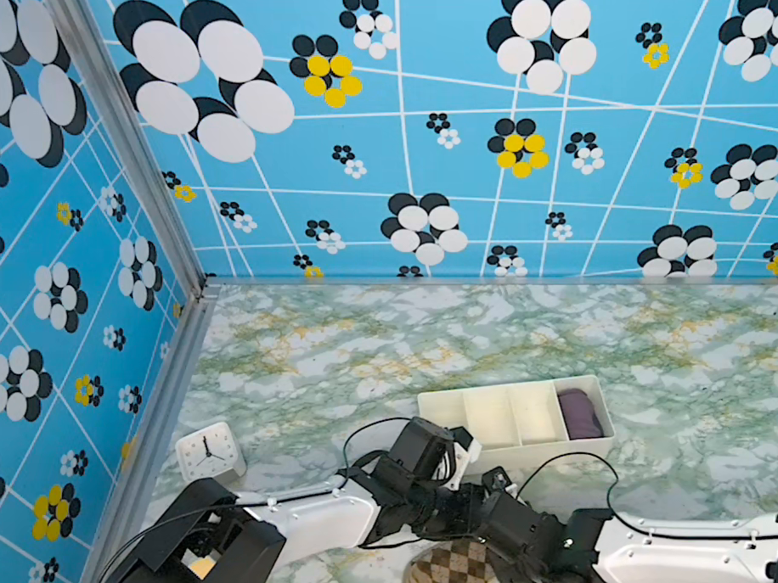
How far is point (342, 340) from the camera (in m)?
1.139
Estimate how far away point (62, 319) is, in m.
0.869
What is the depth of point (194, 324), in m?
1.190
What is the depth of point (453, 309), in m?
1.182
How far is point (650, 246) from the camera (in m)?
1.211
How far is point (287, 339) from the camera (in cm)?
113.7
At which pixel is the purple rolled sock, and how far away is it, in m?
(579, 414), 0.970 m
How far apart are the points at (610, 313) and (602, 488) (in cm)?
35.7
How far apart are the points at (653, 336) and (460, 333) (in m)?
0.351
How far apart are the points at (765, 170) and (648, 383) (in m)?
0.420
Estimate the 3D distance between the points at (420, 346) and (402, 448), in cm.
41.3
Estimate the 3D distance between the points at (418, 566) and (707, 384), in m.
0.575
